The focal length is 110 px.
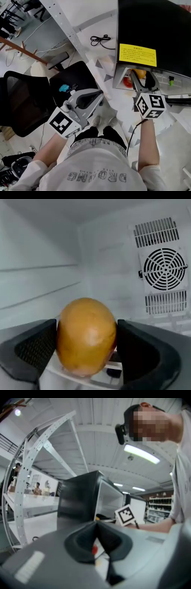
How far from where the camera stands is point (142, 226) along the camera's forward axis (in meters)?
0.17

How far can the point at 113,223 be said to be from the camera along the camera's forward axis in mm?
190

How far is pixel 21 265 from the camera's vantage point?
0.11 metres

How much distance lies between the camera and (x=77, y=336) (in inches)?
3.36

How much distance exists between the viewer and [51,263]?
6.13 inches

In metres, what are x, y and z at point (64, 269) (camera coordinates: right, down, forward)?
(-0.057, -0.045, 0.187)

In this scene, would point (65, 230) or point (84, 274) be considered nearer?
point (65, 230)

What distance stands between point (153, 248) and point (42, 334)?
218mm

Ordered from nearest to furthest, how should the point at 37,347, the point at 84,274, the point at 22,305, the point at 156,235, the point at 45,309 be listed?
the point at 37,347, the point at 22,305, the point at 45,309, the point at 156,235, the point at 84,274

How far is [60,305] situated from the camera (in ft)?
0.59

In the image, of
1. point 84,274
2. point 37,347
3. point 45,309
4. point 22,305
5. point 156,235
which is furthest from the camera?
point 84,274

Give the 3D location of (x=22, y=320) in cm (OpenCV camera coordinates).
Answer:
(-8.5, 3.5, 11.3)

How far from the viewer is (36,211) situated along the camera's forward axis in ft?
0.37

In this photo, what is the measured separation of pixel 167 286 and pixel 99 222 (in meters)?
0.20

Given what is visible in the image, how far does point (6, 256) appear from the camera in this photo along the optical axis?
89 mm

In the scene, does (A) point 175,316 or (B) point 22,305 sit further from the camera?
(A) point 175,316

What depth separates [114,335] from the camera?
0.317 feet

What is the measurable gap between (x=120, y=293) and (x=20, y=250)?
20.1cm

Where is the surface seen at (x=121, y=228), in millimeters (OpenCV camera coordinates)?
(57, -132, 190)

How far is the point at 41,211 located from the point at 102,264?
16.0 cm

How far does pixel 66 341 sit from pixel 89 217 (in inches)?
8.75

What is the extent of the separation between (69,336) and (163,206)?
261 millimetres

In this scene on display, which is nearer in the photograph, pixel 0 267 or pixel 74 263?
pixel 0 267
